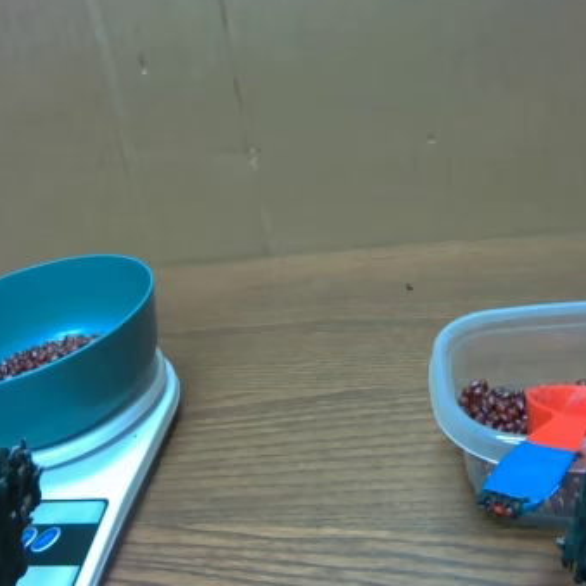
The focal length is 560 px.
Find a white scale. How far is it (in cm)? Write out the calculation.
Location: (95, 465)
Endpoints: (44, 447), (139, 491)
Size in the image = √((139 − 44)² + (491 − 447)²) = 105 px
Physical size ≈ 6.4 cm
Distance = focal length × physical size / size in the image = 560 × 6.4 / 105 = 34.1 cm
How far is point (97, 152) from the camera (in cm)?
63.1
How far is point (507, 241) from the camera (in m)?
0.592
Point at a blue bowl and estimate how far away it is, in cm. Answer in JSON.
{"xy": [76, 294], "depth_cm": 44.1}
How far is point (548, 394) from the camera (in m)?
0.299
